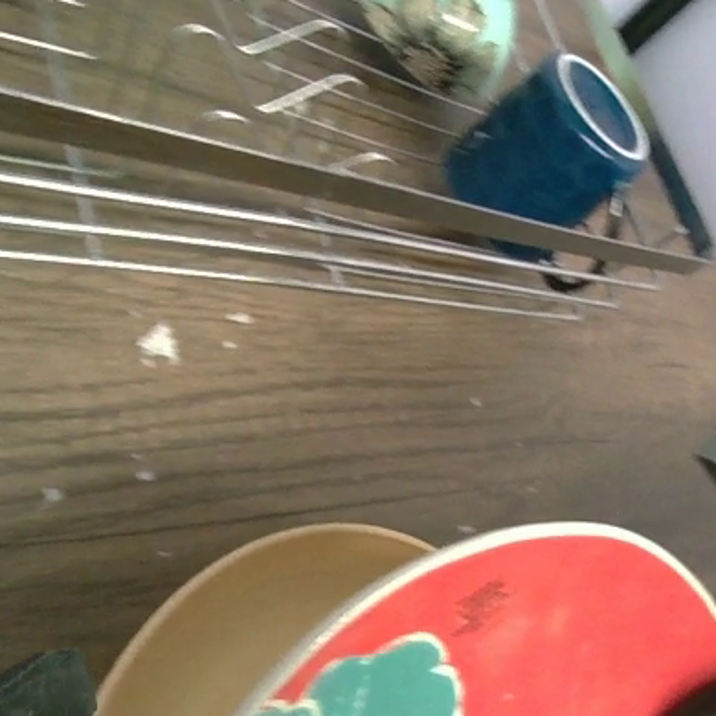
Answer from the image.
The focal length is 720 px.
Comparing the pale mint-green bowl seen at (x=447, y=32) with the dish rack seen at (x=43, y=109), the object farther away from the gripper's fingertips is the pale mint-green bowl.
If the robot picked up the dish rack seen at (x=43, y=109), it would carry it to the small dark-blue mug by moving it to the right in the frame.
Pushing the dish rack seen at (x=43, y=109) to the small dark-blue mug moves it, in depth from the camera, farther
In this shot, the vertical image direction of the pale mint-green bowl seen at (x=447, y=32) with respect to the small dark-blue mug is up.
